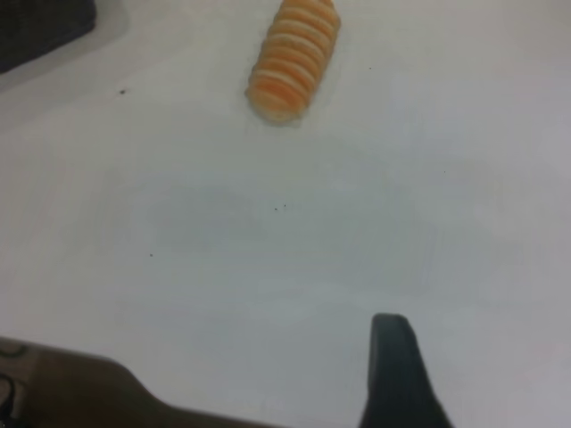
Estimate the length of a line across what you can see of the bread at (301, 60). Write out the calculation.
Physical span: about 6.1 cm
Edge pixels: (263, 45), (324, 70)
Span in the image = sqrt((324 - 263)^2 + (70 - 45)^2) = 66 px
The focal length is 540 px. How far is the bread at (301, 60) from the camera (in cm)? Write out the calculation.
Depth = focal length * physical span / span in the image = 540 * 6.1 / 66 = 49.9 cm
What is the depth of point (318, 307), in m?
0.436
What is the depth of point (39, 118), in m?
0.508
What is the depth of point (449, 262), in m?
0.456
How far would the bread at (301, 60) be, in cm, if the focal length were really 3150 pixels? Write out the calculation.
Depth = focal length * physical span / span in the image = 3150 * 6.1 / 66 = 291.1 cm
